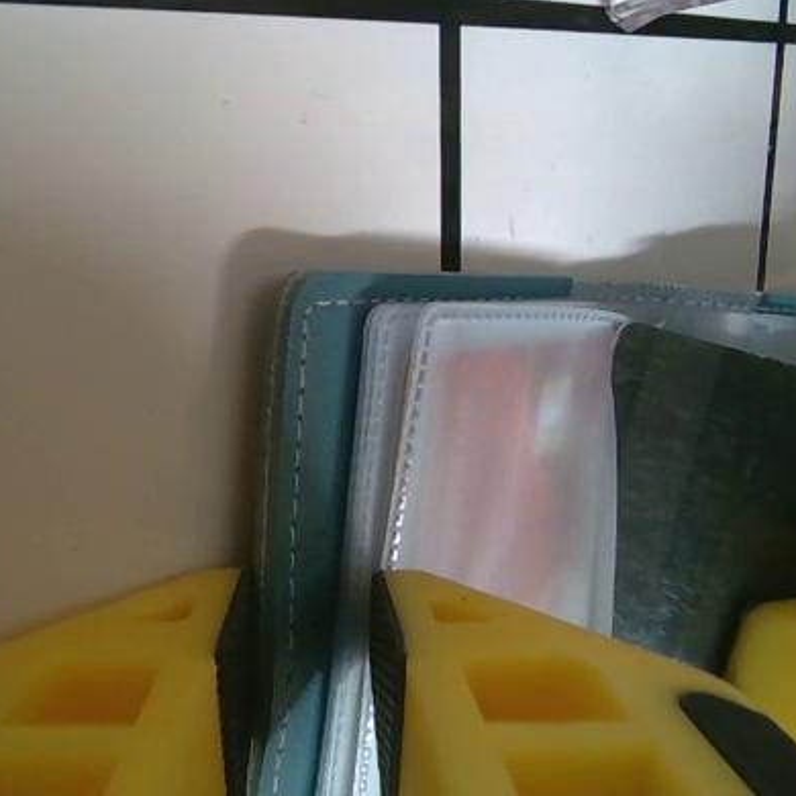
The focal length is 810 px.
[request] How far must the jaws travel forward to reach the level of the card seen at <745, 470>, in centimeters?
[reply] Around 3.2 centimeters
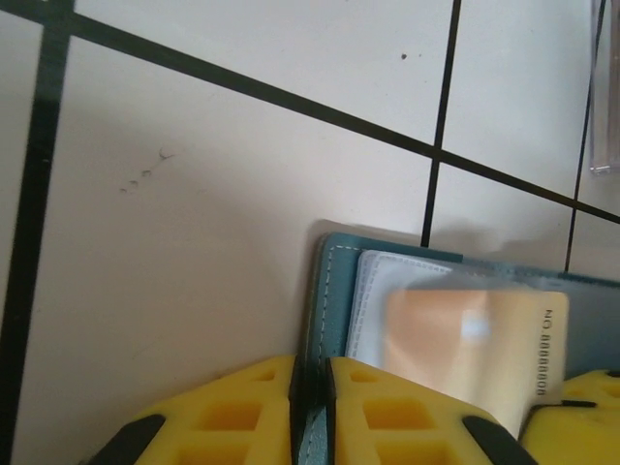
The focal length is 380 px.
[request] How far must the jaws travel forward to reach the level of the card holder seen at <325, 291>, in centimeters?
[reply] Around 1.0 centimeters
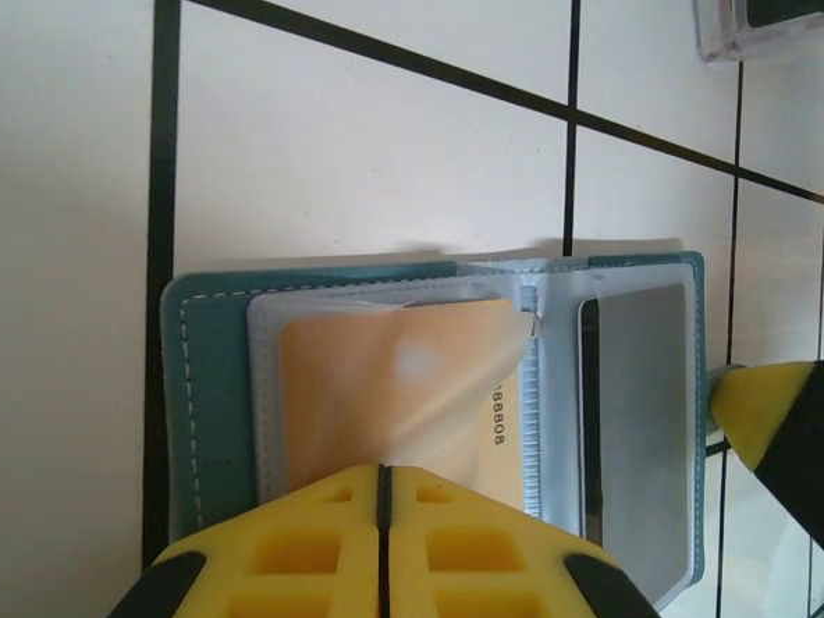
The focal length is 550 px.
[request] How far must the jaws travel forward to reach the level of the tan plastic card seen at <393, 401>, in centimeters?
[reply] Around 1.4 centimeters
